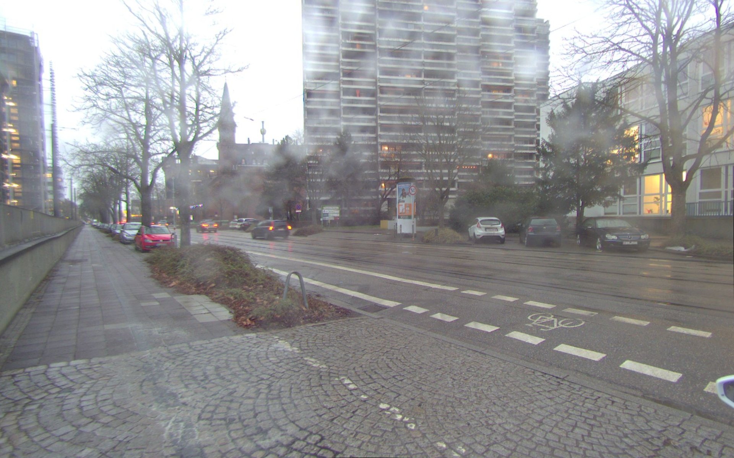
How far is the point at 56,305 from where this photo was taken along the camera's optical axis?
6.46 m

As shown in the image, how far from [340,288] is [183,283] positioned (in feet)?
11.5

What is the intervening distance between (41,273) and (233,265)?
536 centimetres

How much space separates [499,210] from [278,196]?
42390 millimetres

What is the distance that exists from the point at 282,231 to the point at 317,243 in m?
8.85

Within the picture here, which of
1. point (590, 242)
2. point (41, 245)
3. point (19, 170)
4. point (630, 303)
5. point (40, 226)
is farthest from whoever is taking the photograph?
point (19, 170)

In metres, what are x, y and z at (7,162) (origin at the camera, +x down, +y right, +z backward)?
(-9.27, -50.51, -52.40)

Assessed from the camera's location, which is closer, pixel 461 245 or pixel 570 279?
pixel 570 279

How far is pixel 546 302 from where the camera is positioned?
260 inches

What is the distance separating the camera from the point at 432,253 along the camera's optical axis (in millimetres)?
14207

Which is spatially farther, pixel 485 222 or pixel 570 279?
pixel 485 222

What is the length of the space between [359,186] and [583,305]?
5108 centimetres

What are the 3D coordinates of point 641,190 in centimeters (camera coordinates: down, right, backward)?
(-295, 2001, -2775)

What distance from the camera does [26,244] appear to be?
281 inches

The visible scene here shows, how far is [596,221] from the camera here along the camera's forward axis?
18.6 meters

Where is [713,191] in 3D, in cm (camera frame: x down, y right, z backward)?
(-254, 2214, -2427)

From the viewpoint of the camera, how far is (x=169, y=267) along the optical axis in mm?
10228

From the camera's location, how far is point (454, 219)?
30.2 metres

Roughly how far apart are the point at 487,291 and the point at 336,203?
44.4 meters

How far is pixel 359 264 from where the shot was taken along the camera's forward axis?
1177cm

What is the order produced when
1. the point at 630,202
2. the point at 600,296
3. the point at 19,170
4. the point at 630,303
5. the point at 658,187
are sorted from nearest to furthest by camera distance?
the point at 630,303 → the point at 600,296 → the point at 658,187 → the point at 630,202 → the point at 19,170

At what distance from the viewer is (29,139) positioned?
183 ft

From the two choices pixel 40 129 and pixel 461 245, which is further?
pixel 40 129
